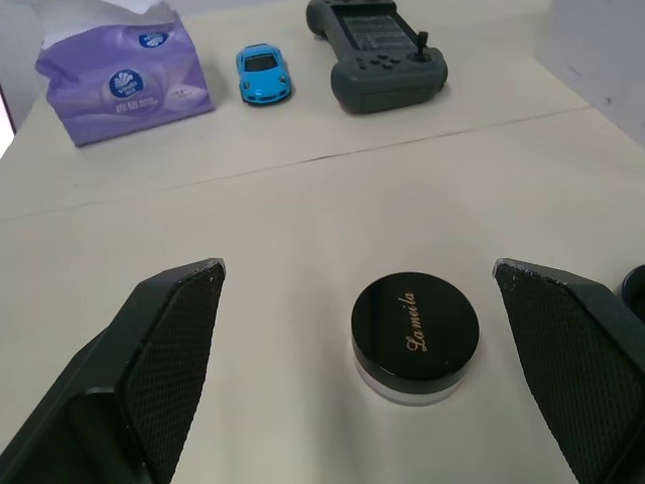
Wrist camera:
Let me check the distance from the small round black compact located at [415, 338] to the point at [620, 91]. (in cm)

25.7

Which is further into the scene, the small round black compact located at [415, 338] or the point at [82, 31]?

point at [82, 31]

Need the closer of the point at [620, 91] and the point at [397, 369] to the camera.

point at [397, 369]

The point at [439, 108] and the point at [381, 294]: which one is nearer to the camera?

point at [381, 294]

